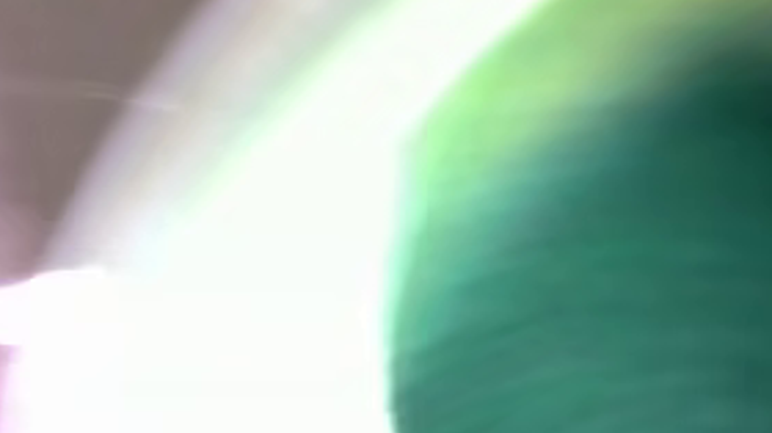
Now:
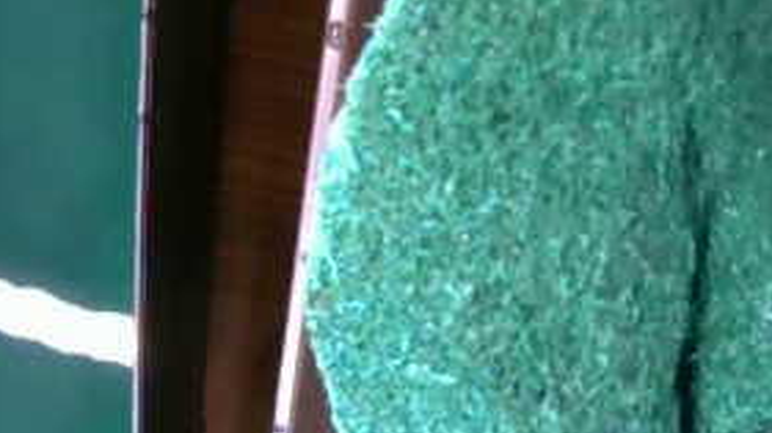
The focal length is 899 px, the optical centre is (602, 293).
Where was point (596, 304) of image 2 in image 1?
moved
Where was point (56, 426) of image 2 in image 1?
out of view
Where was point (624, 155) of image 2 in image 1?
moved
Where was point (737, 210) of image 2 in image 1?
moved
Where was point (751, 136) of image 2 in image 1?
moved
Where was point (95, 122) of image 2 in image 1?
out of view
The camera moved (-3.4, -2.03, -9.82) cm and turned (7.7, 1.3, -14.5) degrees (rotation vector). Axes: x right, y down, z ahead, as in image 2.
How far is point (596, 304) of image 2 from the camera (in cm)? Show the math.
In image 1: it moved, so can't triangulate
Depth by eye ≈ 7.0 cm
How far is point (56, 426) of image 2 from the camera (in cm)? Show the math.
In image 1: out of view, so can't triangulate
Depth by eye ≈ 19.1 cm
